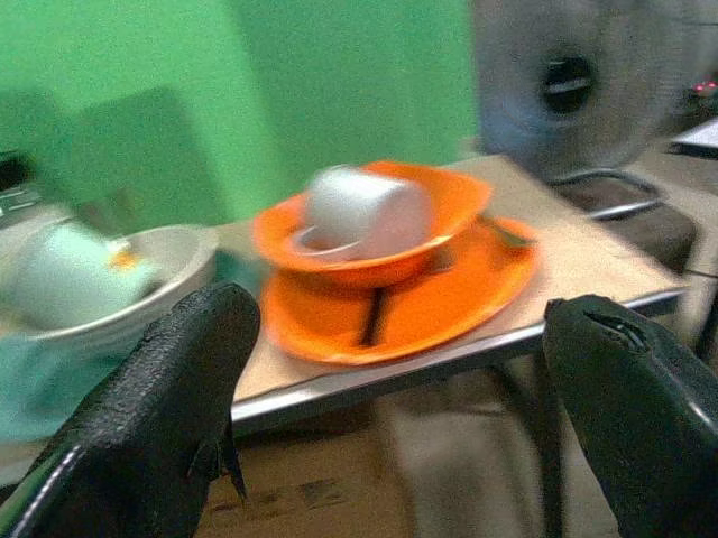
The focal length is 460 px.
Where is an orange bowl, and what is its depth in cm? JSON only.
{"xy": [460, 196], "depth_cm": 37.8}
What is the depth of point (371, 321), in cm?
34.0
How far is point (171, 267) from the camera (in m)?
0.407
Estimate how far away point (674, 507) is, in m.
0.061
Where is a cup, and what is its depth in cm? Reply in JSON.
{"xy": [362, 215], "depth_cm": 34.4}
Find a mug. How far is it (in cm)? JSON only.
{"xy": [68, 280], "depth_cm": 32.3}
